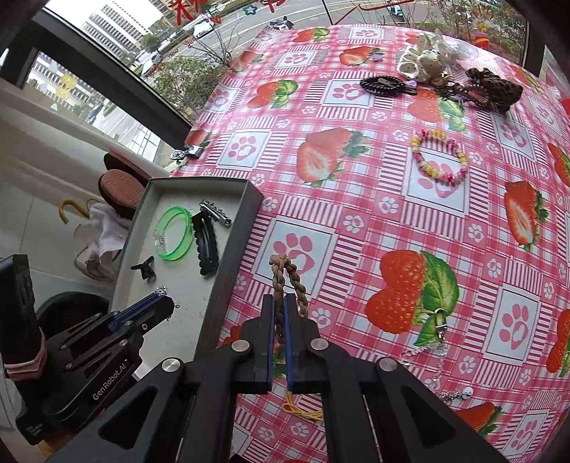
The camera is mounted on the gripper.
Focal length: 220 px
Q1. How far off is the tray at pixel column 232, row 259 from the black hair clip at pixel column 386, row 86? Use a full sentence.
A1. Between the black hair clip at pixel column 386, row 86 and the tray at pixel column 232, row 259, the distance is 30.7 centimetres.

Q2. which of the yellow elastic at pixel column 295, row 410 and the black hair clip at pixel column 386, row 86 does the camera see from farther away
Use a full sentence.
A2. When the yellow elastic at pixel column 295, row 410 and the black hair clip at pixel column 386, row 86 are compared by camera distance, the farther is the black hair clip.

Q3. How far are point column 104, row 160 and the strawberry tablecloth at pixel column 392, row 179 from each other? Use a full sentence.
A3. Point column 104, row 160 and the strawberry tablecloth at pixel column 392, row 179 sit about 74.0 centimetres from each other.

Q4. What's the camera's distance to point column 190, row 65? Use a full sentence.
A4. The z-distance from the camera to point column 190, row 65 is 338.8 centimetres.

